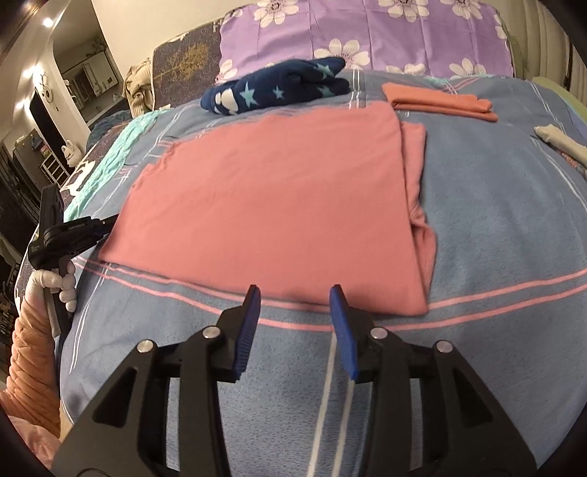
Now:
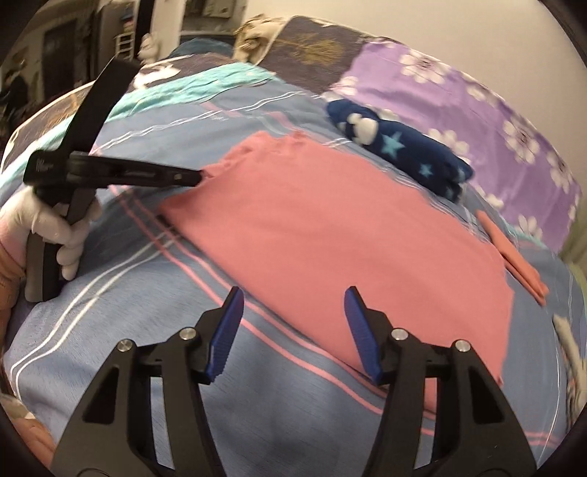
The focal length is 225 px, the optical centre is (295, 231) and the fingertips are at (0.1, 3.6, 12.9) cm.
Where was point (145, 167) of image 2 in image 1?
[82, 232]
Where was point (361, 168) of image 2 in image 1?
[219, 135]
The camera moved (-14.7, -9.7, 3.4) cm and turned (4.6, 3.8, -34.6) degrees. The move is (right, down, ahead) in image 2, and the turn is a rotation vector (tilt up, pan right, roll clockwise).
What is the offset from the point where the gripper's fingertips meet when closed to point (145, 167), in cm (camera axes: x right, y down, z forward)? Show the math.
In image 1: (82, 232)
Lens distortion: too large to triangulate
Depth ≈ 12.8 cm
Right of the camera ≈ -10.5 cm
Down from the camera ≈ -4.5 cm
From the fingertips = (right, down, depth) − fingertips = (-10.5, -4.5, 12.8) − (0.1, 3.6, 12.9) = (-10.6, -8.1, -0.1) cm
Between the fingers? no
